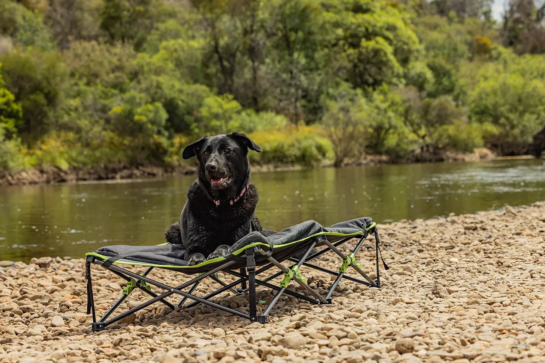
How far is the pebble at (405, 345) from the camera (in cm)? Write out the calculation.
Endpoints: (394, 346), (414, 346)
True size ≈ 10.8 cm
Apparent size = 414 - 394 = 20 px
Focal length ≈ 570 px
Depth = focal length · true size / apparent size = 570 · 10.8 / 20 = 307.8 cm
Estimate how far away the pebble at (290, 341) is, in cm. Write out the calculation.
Endpoints: (277, 342), (306, 342)
True size ≈ 17.1 cm
Apparent size = 306 - 277 = 29 px
Depth = focal length · true size / apparent size = 570 · 17.1 / 29 = 336.1 cm
